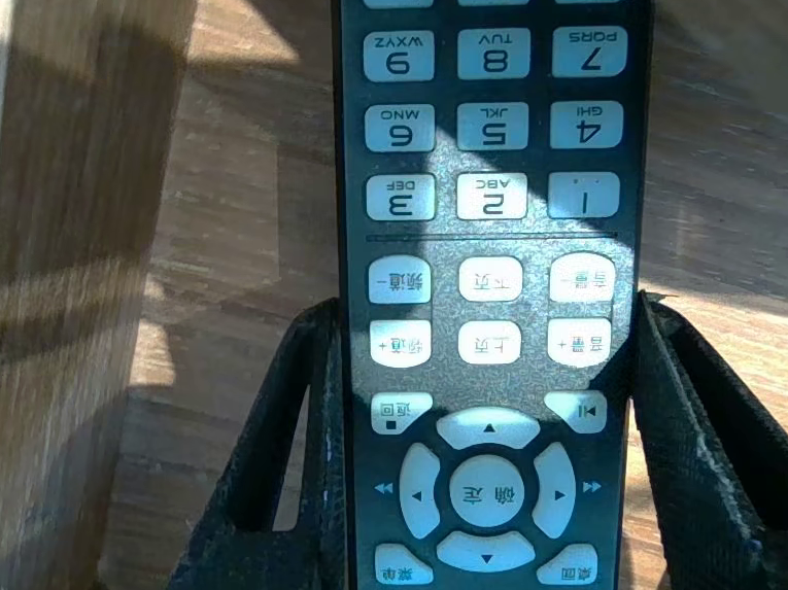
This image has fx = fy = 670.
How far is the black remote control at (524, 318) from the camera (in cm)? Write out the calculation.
Real size ~ 4.6 cm
Endpoints: (342, 318), (632, 318)
Size in pixels = 632 - 342 = 290 px
Distance from the camera = focal length * real size / size in pixels = 670 * 4.6 / 290 = 10.6 cm
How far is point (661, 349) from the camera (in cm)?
9.9
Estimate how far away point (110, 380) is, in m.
0.129
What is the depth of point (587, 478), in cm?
11.0
